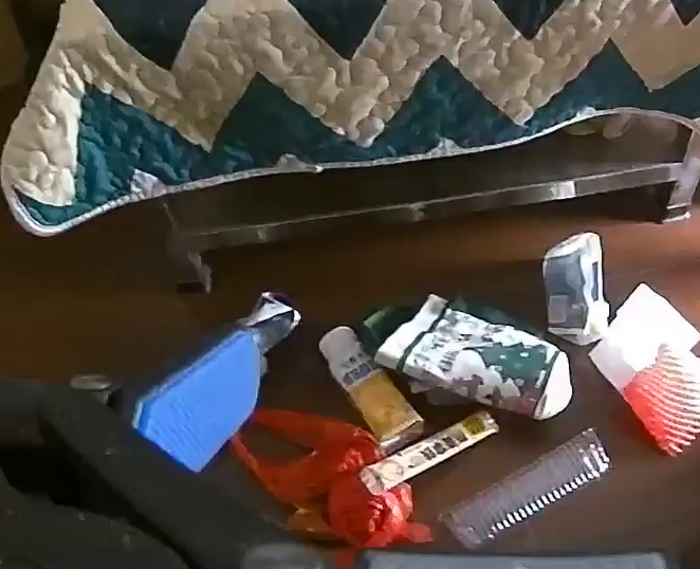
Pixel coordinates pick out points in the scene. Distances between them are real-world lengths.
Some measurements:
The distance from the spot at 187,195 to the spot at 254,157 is 145 mm.
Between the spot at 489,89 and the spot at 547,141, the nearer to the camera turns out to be the spot at 489,89.
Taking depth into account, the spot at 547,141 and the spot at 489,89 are 201 mm apart.
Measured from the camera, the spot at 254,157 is 699 mm away.
